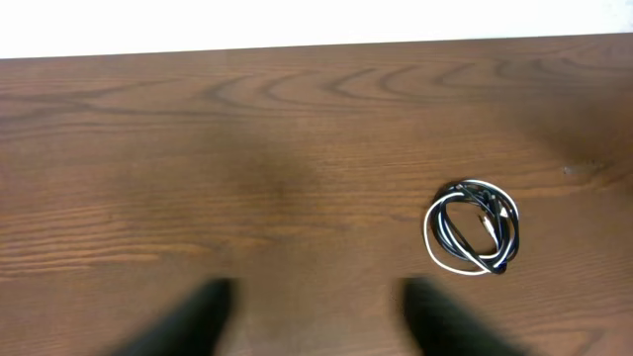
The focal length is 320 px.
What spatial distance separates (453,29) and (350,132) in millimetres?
314

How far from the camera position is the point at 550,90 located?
0.599 meters

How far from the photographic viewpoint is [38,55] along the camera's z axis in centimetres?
50.0

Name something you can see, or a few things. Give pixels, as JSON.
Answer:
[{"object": "black cord", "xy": [450, 232]}]

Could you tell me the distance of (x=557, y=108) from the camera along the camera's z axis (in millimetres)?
579

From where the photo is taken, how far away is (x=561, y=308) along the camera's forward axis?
16.31 inches

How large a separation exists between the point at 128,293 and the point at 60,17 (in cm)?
40.3

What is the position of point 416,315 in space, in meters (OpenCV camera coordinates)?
(0.026, 0.036, 0.085)

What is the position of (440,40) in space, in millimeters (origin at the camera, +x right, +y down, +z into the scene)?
(239, -272, 627)

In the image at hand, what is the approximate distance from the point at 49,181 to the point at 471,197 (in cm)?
57.0

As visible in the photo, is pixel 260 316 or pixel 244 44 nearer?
pixel 260 316

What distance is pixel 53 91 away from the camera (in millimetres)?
477

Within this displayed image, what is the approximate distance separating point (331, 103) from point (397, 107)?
0.110m

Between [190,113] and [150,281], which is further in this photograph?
[190,113]

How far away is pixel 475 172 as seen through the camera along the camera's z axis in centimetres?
49.6

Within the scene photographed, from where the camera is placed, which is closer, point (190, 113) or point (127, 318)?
point (127, 318)

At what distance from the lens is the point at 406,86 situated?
56.1 cm

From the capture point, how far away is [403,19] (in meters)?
0.568
